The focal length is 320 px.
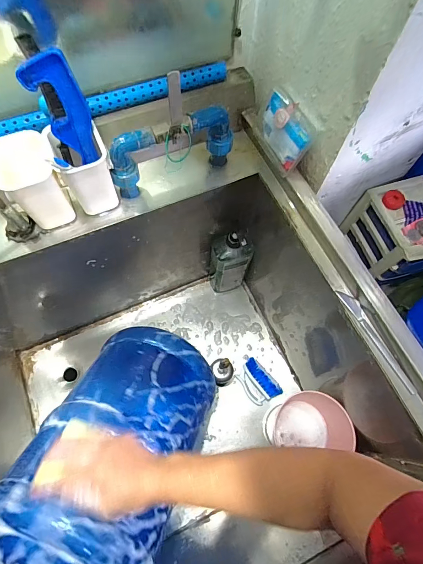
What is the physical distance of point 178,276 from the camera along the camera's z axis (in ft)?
2.944

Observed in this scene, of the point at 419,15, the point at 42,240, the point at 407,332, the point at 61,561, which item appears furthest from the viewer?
the point at 42,240

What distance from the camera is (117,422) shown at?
471mm

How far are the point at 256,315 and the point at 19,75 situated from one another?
689mm

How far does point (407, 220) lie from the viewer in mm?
633

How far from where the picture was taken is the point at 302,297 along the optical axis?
1043mm

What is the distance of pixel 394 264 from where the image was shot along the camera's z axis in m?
0.636

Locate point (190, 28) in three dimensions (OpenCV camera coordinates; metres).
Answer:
(-0.032, -0.380, 0.484)

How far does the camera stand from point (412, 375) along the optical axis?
1.424 feet

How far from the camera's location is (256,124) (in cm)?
56.1

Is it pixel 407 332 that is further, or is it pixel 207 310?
pixel 207 310

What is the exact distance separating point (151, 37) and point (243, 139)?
0.217 metres

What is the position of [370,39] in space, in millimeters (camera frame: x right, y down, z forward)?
(175, -267, 355)

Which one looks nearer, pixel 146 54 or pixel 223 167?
pixel 146 54

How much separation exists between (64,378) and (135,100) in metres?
0.638

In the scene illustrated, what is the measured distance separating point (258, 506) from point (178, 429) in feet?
0.674

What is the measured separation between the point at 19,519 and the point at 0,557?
47 mm

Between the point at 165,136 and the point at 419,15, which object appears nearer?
the point at 419,15

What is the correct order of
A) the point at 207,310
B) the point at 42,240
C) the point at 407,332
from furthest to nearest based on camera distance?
the point at 207,310 > the point at 42,240 > the point at 407,332

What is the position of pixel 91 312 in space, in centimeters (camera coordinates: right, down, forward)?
(-33.3, 8.3, 89.3)

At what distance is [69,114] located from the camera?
42.2 centimetres

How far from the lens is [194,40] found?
1.641ft

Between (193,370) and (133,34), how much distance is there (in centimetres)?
54.2
